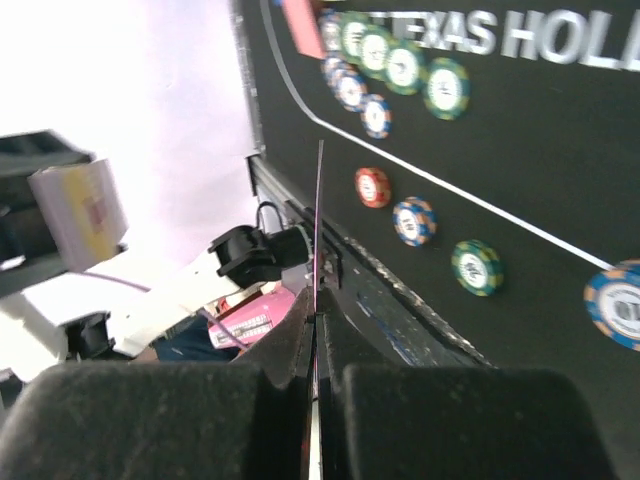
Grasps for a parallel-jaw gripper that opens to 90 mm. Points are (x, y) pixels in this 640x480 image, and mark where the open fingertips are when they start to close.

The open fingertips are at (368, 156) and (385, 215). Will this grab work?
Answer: Yes

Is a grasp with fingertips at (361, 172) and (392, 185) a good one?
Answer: Yes

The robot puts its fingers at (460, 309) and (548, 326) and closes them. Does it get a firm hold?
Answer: No

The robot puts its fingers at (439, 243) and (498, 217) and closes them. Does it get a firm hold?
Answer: No

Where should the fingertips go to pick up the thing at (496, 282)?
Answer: [[460, 227], [500, 305]]

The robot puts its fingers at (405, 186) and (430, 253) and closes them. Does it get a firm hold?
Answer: Yes

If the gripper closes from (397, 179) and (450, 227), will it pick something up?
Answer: No

